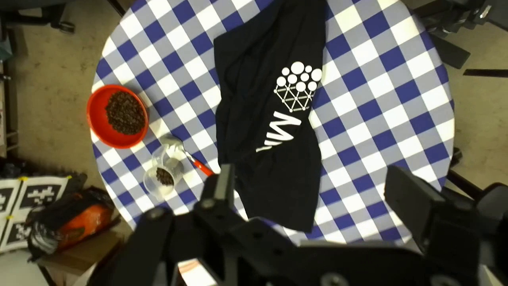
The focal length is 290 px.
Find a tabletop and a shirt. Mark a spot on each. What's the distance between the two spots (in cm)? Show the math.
Tabletop: pixel (365, 151), depth ≈ 70.5 cm
Shirt: pixel (274, 182), depth ≈ 75.0 cm
Gap in the image plane ≈ 23.1 cm
Depth gap = 75.0 − 70.5 = 4.5 cm
Straight-line distance = √(gap in the image plane² + depth gap²) = √(23.1² + 4.5²) = 23.5 cm
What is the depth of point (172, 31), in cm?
70.5
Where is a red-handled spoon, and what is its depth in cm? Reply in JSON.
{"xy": [202, 167], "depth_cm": 78.4}
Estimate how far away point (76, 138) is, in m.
1.749
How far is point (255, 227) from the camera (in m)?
0.096
